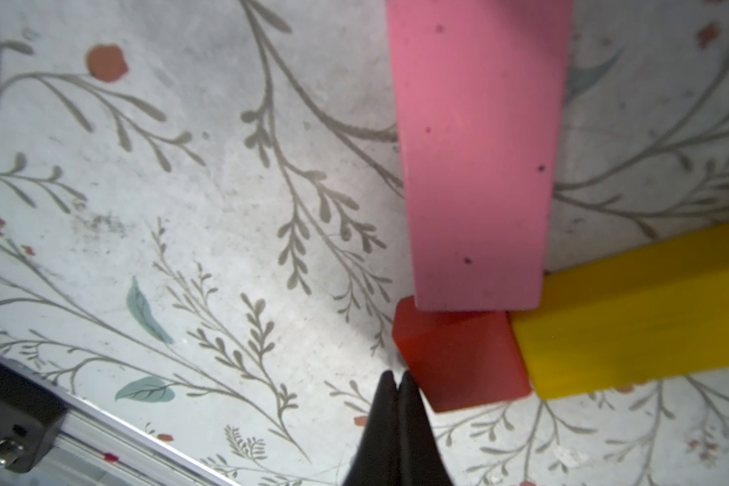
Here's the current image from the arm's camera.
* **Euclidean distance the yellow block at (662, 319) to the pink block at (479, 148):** 5.6 centimetres
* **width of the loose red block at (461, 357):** 2.8 centimetres
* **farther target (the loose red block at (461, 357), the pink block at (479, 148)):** The loose red block
